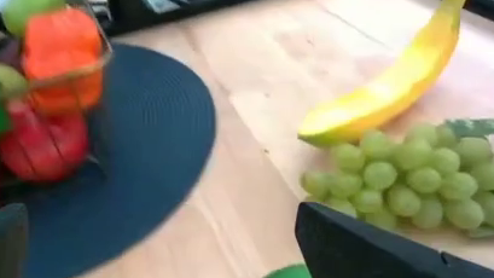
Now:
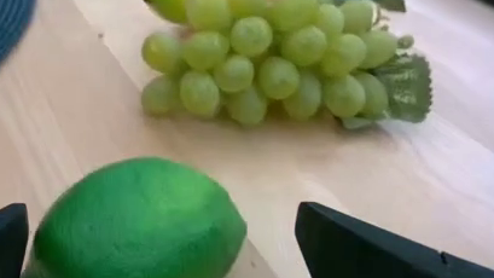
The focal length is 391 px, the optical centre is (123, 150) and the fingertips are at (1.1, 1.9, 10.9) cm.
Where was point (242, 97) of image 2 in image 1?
[375, 215]
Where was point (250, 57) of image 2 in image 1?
[379, 189]
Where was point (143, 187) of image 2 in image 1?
out of view
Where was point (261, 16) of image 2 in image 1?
[387, 161]
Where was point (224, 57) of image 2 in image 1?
[359, 189]
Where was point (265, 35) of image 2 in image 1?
[390, 175]
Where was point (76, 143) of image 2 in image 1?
[257, 241]
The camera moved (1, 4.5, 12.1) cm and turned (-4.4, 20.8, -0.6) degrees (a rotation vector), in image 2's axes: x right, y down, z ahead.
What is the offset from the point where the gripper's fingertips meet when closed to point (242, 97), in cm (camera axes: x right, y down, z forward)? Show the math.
Same point in image 1: (375, 215)
Lens distortion: small
Corrected for the turn = (375, 215) rotated by (4.4, -20.8, 0.6) degrees = (204, 179)
Disparity in y = 179 − 97 = 82 px
Pixels from centre = 179 − 150 = 29 px
Depth = (focal length × move down − pixels from centre × move ahead) / disparity = (391 × 4.5 − 29 × 12.1) / 82 = (1759.5 − 350.9) / 82 = 1408.6 / 82 = 17.2 cm
Right of the camera = (x − centre x) × depth / focal length = (242 − 123) × 17.2 / 391 = 5.2 cm
Down from the camera = (y − centre y) × depth / focal length = (97 − 150) × 17.2 / 391 = -2.3 cm
From the fingertips = (right, down, depth) − fingertips = (5.2, -2.3, 17.2) − (1.1, 1.9, 10.9) = (4.1, -4.2, 6.3) cm
Between the fingers? no
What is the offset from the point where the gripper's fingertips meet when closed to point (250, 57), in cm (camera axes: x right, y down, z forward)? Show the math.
Same point in image 1: (379, 189)
Lens distortion: small
Corrected for the turn = (379, 189) rotated by (4.4, -20.8, 0.6) degrees = (208, 157)
Disparity in y = 157 − 57 = 100 px
Pixels from centre = 157 − 150 = 7 px
Depth = (focal length × move down − pixels from centre × move ahead) / disparity = (391 × 4.5 − 7 × 12.1) / 100 = (1759.5 − 84.7) / 100 = 1674.8 / 100 = 16.7 cm
Right of the camera = (x − centre x) × depth / focal length = (250 − 123) × 16.7 / 391 = 5.4 cm
Down from the camera = (y − centre y) × depth / focal length = (57 − 150) × 16.7 / 391 = -4.0 cm
From the fingertips = (right, down, depth) − fingertips = (5.4, -4.0, 16.7) − (1.1, 1.9, 10.9) = (4.3, -5.9, 5.8) cm
Between the fingers? no
